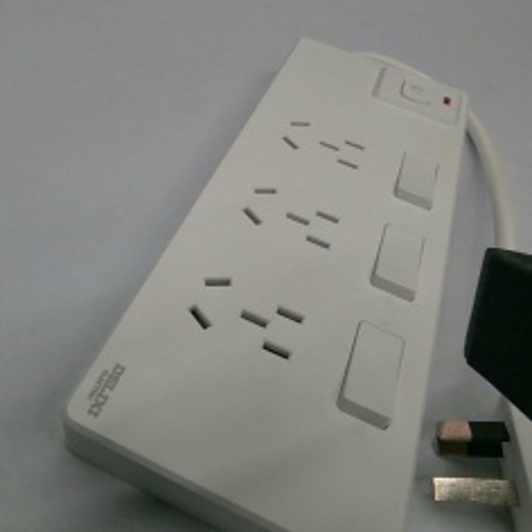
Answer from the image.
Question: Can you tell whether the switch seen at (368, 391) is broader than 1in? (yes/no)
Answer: No

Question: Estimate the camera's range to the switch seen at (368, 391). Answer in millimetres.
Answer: 132

